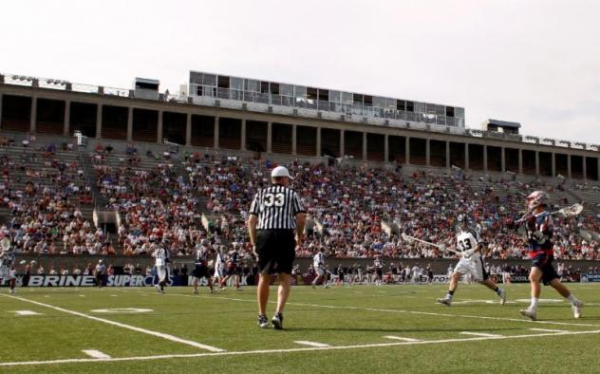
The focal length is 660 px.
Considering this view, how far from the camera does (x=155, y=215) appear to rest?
41812 mm

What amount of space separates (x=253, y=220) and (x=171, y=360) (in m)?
3.44

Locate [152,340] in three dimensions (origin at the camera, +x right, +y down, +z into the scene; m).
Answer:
(-1.74, 1.81, 7.77)

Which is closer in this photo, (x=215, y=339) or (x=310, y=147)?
(x=215, y=339)

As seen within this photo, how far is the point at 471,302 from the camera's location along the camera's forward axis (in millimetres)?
17031

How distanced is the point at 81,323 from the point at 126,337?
2381 mm

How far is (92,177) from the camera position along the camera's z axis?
150 ft

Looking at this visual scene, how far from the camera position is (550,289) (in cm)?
2823

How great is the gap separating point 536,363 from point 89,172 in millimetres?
44009

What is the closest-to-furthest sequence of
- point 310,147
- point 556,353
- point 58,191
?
point 556,353 < point 58,191 < point 310,147

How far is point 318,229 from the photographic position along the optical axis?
46.6 m

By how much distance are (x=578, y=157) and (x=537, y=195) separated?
2933 inches

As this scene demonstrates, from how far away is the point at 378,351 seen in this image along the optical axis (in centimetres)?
672

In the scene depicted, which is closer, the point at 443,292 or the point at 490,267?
the point at 443,292

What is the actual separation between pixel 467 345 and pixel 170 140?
56.7 m

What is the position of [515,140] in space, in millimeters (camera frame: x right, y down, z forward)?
(24430, -5231, 74812)

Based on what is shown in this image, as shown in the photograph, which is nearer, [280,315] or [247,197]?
[280,315]

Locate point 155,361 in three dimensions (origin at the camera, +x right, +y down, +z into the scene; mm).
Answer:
(-1346, 1619, 6121)

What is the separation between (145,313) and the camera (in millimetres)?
12312

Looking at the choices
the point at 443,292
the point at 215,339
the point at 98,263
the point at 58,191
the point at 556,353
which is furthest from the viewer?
the point at 58,191

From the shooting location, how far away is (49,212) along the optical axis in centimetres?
3919

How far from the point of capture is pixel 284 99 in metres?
65.0

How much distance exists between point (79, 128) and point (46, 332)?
52.8 m
